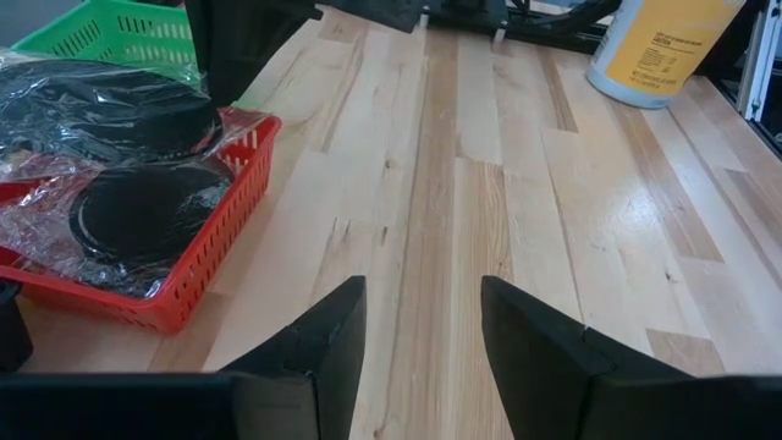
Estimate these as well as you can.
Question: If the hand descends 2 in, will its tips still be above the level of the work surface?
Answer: yes

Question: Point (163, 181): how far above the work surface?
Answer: 1.6 in

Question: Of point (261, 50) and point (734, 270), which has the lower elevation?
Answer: point (734, 270)

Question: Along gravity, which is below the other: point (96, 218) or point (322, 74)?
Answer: point (322, 74)

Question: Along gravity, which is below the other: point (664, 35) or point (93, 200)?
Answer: point (93, 200)

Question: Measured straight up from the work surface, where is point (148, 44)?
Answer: 0.9 in

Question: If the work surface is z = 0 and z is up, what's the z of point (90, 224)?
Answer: 1.4 in

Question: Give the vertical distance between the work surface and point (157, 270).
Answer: 1.0 in

